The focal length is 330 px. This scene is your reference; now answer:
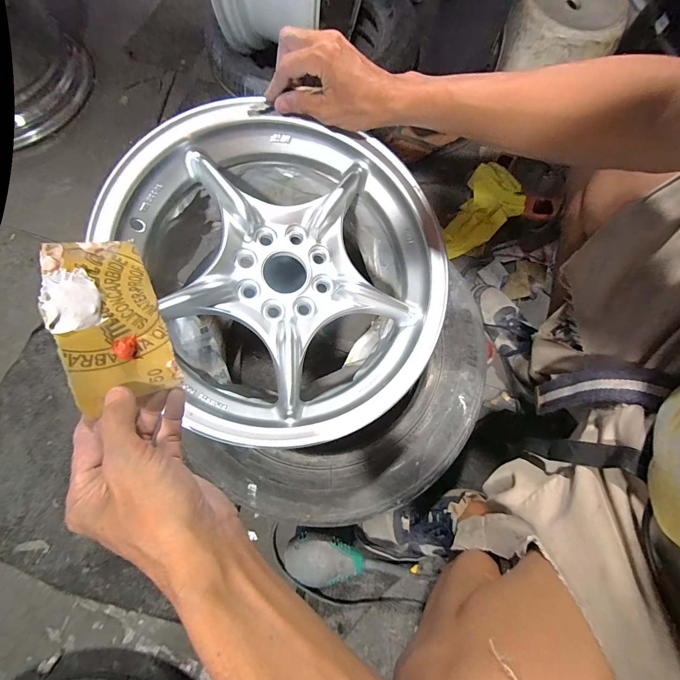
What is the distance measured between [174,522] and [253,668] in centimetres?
7.8

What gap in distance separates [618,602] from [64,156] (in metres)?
1.273

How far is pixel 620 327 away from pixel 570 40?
2.256 ft

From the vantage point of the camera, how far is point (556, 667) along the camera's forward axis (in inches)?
8.38

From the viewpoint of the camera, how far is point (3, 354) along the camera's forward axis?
699 millimetres

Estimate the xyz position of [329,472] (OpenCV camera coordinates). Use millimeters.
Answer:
(-16, 199, 495)

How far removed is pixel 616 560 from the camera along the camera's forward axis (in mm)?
272

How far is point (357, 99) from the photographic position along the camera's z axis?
0.345m

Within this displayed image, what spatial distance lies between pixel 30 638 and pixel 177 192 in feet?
2.569

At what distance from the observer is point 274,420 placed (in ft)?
1.257

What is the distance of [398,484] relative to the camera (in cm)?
47.2

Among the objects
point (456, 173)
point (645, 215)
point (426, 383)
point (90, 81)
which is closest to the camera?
point (645, 215)

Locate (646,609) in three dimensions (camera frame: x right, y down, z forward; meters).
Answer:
(0.227, 0.199, 0.244)

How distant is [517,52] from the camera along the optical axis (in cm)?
73.6

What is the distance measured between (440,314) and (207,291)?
285mm

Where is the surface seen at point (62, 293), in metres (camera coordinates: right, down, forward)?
(-0.173, -0.029, 0.205)

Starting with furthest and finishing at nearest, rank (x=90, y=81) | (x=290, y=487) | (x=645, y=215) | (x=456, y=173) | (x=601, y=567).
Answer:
(x=90, y=81), (x=456, y=173), (x=290, y=487), (x=645, y=215), (x=601, y=567)

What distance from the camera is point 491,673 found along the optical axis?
0.659 ft

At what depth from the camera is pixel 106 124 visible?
867mm

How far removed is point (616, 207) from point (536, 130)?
16.1 centimetres

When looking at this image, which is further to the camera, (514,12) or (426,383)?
(514,12)

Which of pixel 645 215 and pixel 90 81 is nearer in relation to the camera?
pixel 645 215

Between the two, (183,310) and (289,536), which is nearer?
(183,310)
